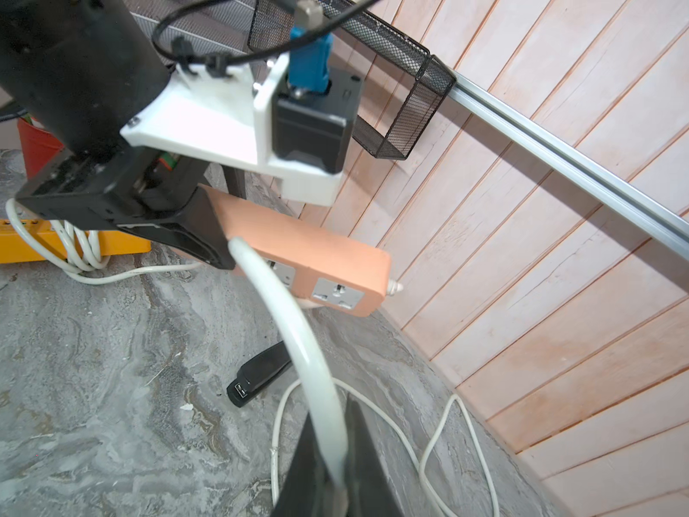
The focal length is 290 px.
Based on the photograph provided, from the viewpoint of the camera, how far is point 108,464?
260 mm

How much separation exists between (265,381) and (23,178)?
45.7 centimetres

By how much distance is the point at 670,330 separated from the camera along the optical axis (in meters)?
0.393

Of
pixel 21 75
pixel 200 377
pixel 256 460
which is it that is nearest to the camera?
pixel 21 75

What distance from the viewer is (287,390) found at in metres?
0.382

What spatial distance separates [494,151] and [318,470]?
510 millimetres

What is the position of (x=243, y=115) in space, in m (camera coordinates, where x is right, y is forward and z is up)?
(-0.041, 0.115, 0.054)

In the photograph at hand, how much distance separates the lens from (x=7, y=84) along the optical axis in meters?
0.098

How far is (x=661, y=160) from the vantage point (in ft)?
1.199

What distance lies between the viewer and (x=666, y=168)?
36.4 cm

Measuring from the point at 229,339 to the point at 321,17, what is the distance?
384mm

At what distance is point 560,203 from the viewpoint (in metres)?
0.432

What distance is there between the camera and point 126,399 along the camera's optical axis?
29.9 centimetres

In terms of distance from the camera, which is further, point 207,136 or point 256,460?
point 256,460

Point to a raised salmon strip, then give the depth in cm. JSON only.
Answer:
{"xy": [311, 250], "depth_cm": 17.8}

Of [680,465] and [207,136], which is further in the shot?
[680,465]

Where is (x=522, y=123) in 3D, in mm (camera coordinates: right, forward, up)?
(242, 399, 172)

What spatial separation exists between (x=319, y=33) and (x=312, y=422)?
0.110 meters

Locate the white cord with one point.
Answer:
[304, 345]
